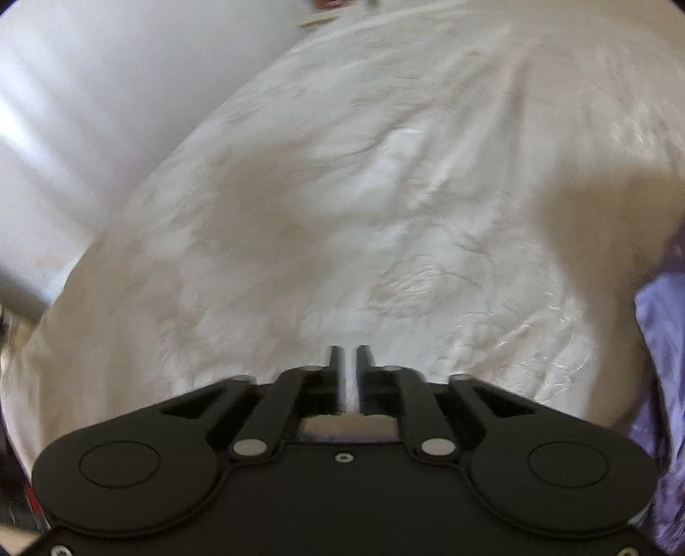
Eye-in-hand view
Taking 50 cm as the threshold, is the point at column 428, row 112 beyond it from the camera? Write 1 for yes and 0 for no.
0
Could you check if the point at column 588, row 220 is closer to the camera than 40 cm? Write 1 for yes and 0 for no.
1
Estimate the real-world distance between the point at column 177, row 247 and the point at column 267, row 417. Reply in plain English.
Straight line: 33.8 cm.
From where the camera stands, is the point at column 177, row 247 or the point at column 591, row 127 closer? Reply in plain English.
It's the point at column 591, row 127.
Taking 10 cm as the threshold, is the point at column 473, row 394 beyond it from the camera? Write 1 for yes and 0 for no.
0
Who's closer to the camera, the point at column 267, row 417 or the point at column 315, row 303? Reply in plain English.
The point at column 267, row 417 is closer to the camera.
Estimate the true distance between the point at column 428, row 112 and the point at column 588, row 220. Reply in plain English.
18.8 cm or so.
